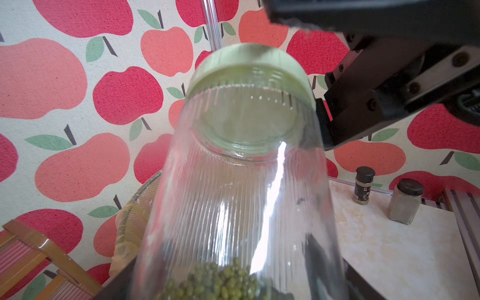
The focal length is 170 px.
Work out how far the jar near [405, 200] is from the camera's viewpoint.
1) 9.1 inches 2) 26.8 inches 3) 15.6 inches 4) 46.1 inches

3)

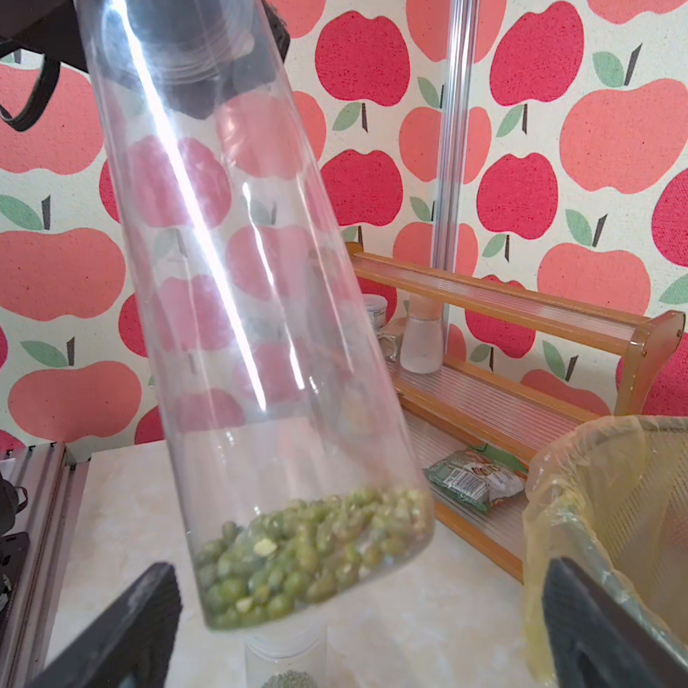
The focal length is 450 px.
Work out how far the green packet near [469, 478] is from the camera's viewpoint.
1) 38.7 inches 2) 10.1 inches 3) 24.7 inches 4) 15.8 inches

3)

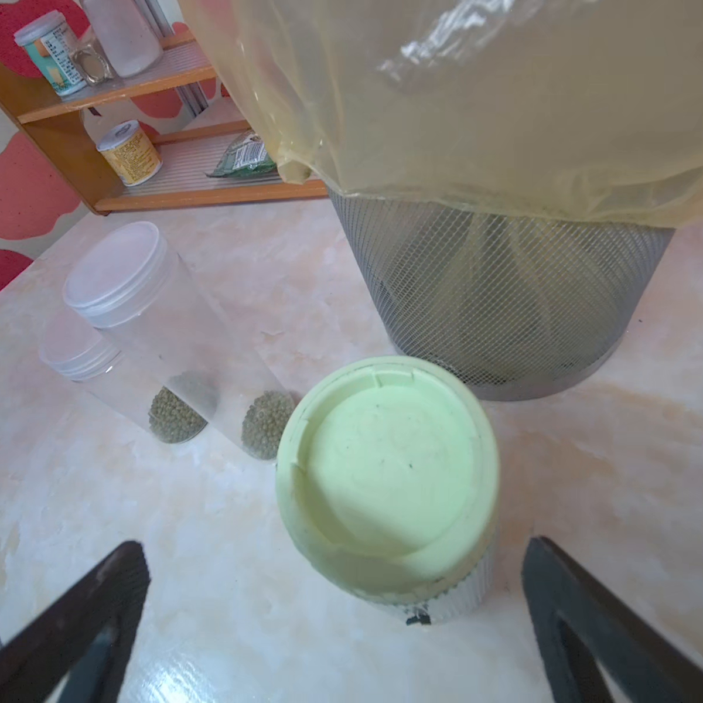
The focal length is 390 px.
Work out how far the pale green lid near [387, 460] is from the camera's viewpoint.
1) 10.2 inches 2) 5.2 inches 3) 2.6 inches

2)

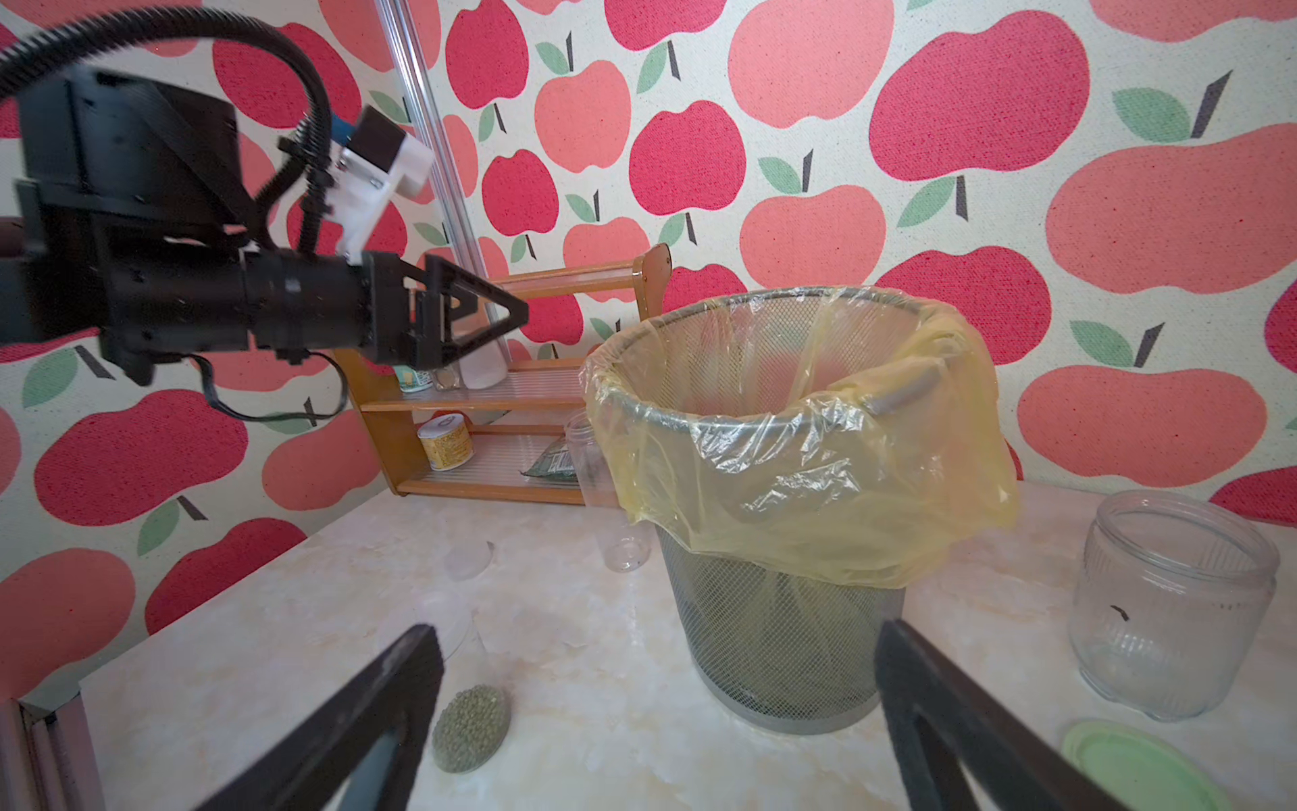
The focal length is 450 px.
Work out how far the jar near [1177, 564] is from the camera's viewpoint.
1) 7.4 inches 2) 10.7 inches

2)

